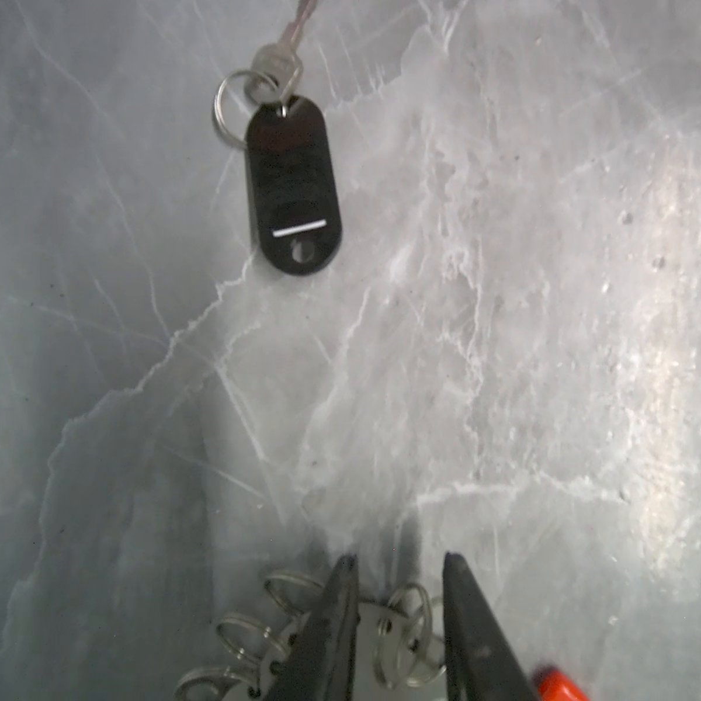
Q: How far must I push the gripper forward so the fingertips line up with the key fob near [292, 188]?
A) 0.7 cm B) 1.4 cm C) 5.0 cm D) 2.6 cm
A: C
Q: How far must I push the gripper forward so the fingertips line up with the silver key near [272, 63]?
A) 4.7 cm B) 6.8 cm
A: B
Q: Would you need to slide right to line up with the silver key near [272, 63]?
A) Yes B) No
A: B
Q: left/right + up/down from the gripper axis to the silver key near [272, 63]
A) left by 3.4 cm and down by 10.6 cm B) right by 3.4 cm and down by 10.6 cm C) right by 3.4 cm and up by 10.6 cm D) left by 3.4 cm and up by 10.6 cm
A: D
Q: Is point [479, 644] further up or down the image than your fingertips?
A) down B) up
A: A
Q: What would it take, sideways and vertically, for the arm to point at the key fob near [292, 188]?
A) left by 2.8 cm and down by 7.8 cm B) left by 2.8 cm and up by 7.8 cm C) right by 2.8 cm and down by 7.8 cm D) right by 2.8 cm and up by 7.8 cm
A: B
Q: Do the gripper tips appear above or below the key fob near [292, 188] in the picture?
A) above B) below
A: B
